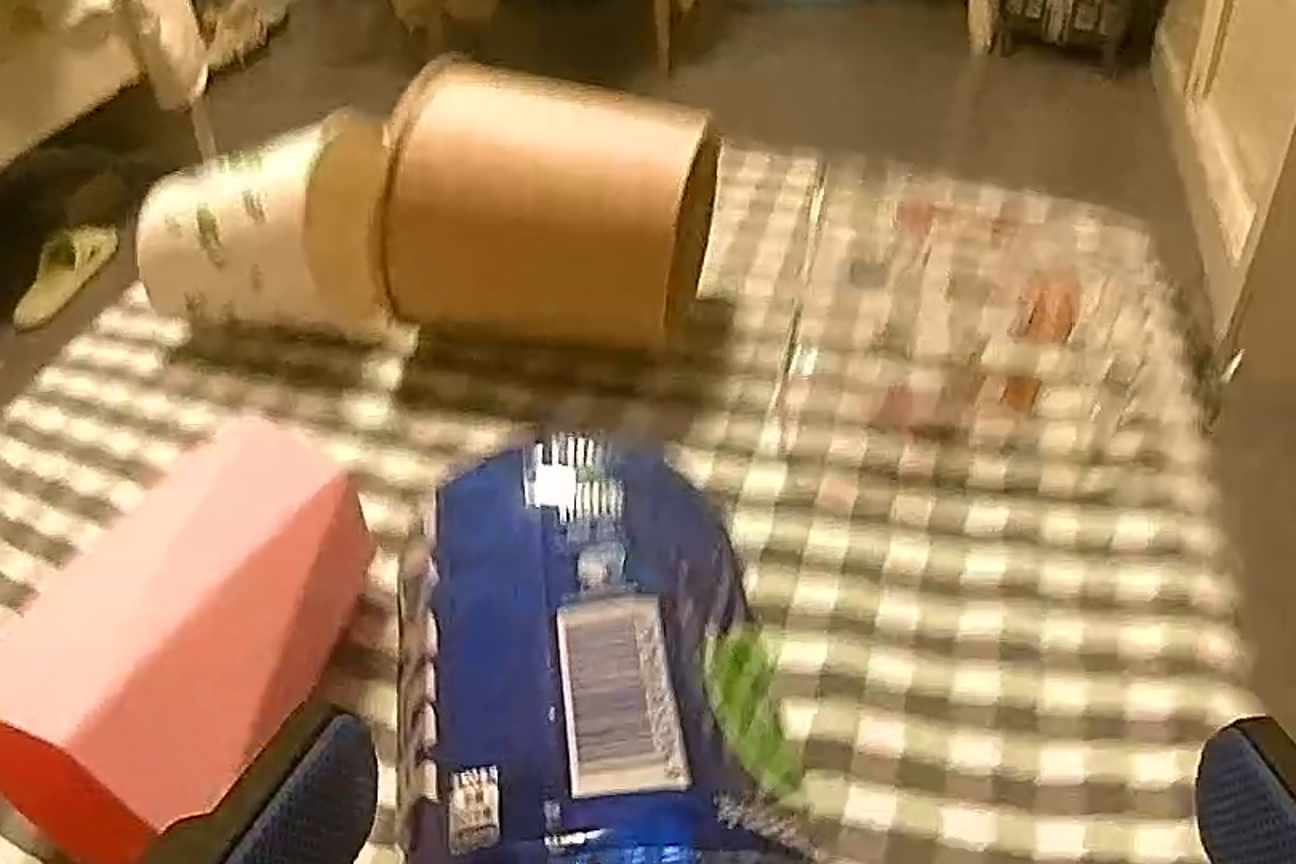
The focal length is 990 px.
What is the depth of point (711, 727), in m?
0.137
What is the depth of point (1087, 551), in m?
0.249
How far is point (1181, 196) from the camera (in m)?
1.619
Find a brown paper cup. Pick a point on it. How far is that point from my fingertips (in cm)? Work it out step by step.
Where the fingertips would meet: pixel (799, 704), depth: about 12.9 cm
Brown paper cup: pixel (538, 212), depth: about 26.0 cm
Ahead = object depth - fingertip depth = 26.0 - 12.9 = 13.1 cm
Right of the fingertips: about -7.0 cm
Down from the fingertips: about -9.7 cm
Total distance = sqrt(ahead^2 + right^2 + down^2) = sqrt(13.1^2 + (-7.0)^2 + (-9.7)^2) = 17.7 cm
